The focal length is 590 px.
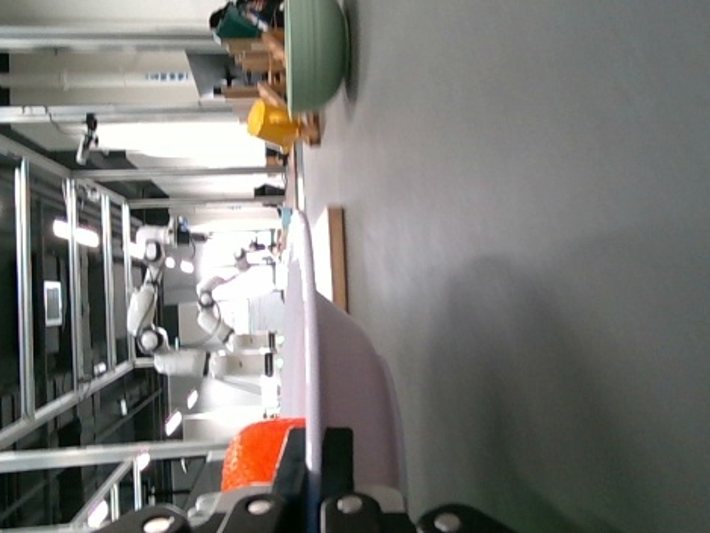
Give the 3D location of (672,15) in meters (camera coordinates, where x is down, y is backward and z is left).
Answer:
(-0.046, -0.106, -0.058)

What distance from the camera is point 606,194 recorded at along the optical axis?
0.13 meters

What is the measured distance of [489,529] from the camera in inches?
4.30

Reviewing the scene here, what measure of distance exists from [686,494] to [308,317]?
0.11m

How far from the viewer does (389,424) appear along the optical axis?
0.17m

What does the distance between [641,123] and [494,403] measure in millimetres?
117

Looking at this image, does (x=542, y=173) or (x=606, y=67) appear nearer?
(x=606, y=67)

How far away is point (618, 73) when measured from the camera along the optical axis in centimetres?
12.4

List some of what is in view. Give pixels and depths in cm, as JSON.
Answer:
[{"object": "plate", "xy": [358, 370], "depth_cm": 18.4}, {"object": "orange", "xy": [255, 455], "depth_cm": 20.0}]

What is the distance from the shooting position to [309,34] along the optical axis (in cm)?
51.5

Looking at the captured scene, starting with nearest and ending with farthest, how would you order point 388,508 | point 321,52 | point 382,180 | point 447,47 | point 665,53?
point 665,53 < point 388,508 < point 447,47 < point 382,180 < point 321,52

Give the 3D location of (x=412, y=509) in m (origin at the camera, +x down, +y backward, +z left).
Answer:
(0.138, -0.333, -0.033)

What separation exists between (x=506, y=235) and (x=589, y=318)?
0.180 ft

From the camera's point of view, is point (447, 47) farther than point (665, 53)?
Yes

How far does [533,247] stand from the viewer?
16.9cm

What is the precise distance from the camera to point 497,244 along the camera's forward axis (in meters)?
0.20

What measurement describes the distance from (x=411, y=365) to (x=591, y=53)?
0.23m

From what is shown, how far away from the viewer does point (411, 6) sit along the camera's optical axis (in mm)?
302
